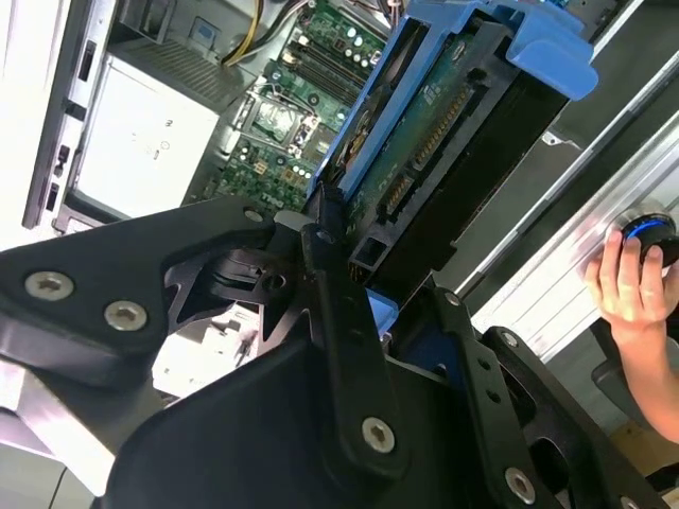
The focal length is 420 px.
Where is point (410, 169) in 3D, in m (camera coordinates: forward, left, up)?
(0.107, -0.018, 0.021)

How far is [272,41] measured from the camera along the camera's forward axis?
0.400m

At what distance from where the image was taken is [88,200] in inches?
13.07

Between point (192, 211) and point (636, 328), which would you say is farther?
point (636, 328)

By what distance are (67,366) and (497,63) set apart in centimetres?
9.9

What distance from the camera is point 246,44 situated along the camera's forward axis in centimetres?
37.6

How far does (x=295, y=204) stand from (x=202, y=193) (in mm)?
103

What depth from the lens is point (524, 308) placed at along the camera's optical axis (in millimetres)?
580

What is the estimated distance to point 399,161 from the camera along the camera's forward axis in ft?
0.366

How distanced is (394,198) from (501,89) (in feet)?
0.117

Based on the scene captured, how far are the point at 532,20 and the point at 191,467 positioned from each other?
101 millimetres

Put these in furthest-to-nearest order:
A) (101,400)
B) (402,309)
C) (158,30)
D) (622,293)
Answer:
(622,293) > (158,30) > (402,309) > (101,400)

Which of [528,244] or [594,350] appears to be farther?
[594,350]

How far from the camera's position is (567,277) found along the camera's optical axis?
1.812ft

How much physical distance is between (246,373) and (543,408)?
0.241ft

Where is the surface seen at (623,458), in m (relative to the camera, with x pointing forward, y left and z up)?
(0.089, -0.061, -0.044)

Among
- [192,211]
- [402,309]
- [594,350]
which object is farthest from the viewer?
[594,350]

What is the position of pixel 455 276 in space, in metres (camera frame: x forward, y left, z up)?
(0.377, -0.106, -0.021)

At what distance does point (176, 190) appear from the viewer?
32.6cm

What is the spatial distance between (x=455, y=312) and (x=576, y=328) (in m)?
0.575

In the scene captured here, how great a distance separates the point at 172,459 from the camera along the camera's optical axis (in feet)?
0.180

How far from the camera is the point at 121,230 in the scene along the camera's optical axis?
0.082 m
